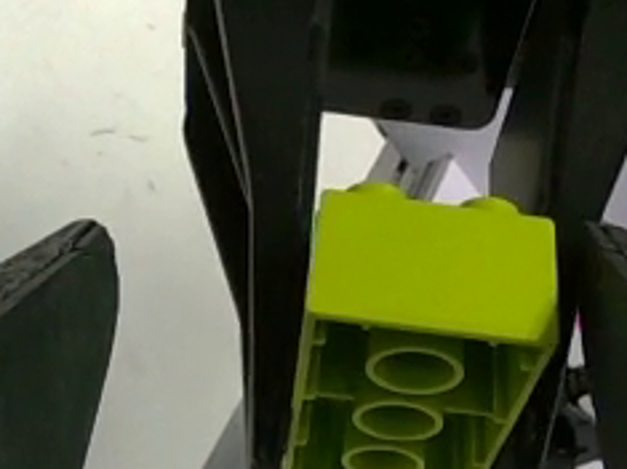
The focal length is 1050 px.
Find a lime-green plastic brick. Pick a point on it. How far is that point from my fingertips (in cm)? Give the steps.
Where the fingertips would meet: pixel (342, 247), depth ≈ 14.9 cm
Lime-green plastic brick: pixel (433, 299), depth ≈ 13.0 cm
Forward = object depth - fingertip depth = 13.0 - 14.9 = -1.9 cm
Right of the fingertips ≈ 1.2 cm
Down from the fingertips ≈ 0.4 cm
Straight-line distance = √(forward² + right² + down²) = √((-1.9)² + 1.2² + 0.4²) = 2.3 cm
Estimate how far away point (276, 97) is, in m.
0.15
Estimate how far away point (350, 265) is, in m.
0.13
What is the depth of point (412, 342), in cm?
13.4
